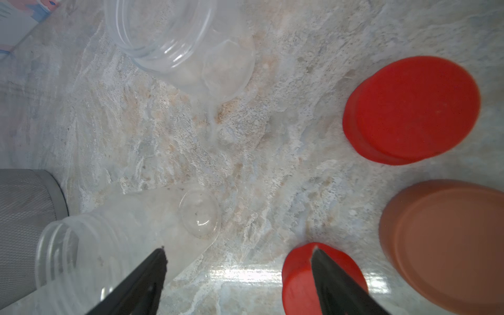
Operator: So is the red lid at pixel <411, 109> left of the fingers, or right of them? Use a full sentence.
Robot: In this image, the red lid at pixel <411, 109> sits on the gripper's right.
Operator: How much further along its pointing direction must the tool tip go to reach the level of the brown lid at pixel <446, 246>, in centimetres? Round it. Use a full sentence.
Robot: The forward offset of the brown lid at pixel <446, 246> from the gripper's fingertips along the approach axis is 2 cm.
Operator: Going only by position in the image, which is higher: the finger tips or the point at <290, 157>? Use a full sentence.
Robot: The point at <290, 157> is higher in the image.
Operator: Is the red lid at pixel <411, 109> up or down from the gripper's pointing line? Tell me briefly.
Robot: Shift up.
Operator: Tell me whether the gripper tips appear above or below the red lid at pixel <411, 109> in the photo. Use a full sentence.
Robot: In the photo, the gripper tips are below the red lid at pixel <411, 109>.
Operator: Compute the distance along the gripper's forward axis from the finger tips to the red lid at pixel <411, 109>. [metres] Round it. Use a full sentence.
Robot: Ignoring sideways offset, the red lid at pixel <411, 109> is ahead of the fingertips along the gripper's axis by 0.06 m.
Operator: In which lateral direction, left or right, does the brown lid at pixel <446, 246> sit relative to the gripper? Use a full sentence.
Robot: Aligning the TCP with the brown lid at pixel <446, 246> requires a shift to the right.
